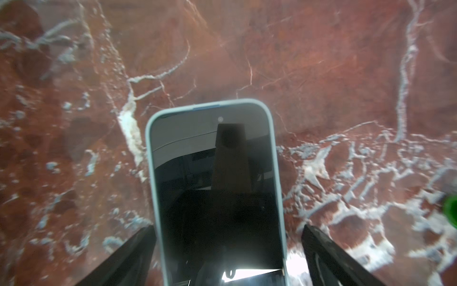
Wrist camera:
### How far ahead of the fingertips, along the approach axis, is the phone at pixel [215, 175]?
I'd say 1.5 centimetres.

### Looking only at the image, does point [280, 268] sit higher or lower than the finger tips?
In the image, point [280, 268] appears lower than the finger tips.

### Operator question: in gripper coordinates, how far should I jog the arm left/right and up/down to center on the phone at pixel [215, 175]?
Move the gripper 0.8 centimetres to the left and 2.8 centimetres up.

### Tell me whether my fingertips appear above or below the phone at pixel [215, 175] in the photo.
In the photo, the fingertips are below the phone at pixel [215, 175].

